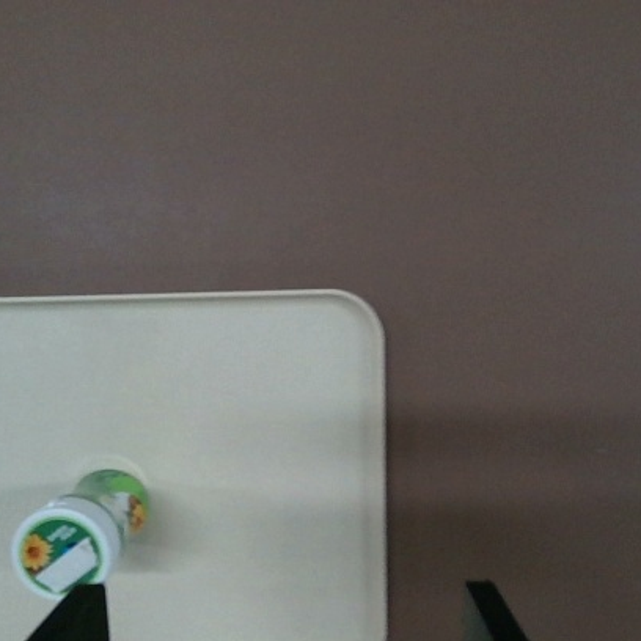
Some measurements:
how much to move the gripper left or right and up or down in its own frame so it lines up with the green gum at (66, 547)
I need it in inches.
Move 5.3 inches left and 2.4 inches down.

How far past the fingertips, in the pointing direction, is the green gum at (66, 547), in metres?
The green gum at (66, 547) is 0.169 metres ahead.

